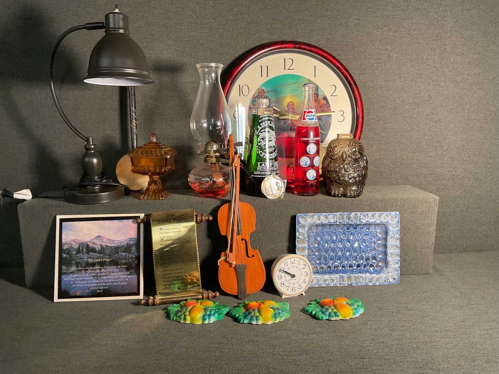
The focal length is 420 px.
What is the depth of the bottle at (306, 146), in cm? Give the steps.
Edge pixels: (307, 83), (306, 196)
Physical span ~ 29.5 cm
Span in pixels = sqrt((307 - 306)**2 + (196 - 83)**2) = 113 px
Distance from the camera = focal length * physical span / span in pixels = 420 * 29.5 / 113 = 109.6 cm
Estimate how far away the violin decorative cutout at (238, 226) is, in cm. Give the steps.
Edge pixels: (230, 134), (234, 295)
Physical span ~ 38.8 cm
Span in pixels = sqrt((234 - 230)**2 + (295 - 134)**2) = 161 px
Distance from the camera = focal length * physical span / span in pixels = 420 * 38.8 / 161 = 101.2 cm
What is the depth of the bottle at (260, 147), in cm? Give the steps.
Edge pixels: (265, 98), (261, 196)
Physical span ~ 26.2 cm
Span in pixels = sqrt((265 - 261)**2 + (196 - 98)**2) = 98 px
Distance from the camera = focal length * physical span / span in pixels = 420 * 26.2 / 98 = 112.3 cm
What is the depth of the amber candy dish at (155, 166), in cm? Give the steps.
Edge pixels: (152, 133), (152, 200)
Physical span ~ 17.1 cm
Span in pixels = 200 - 133 = 67 px
Distance from the camera = focal length * physical span / span in pixels = 420 * 17.1 / 67 = 107.2 cm
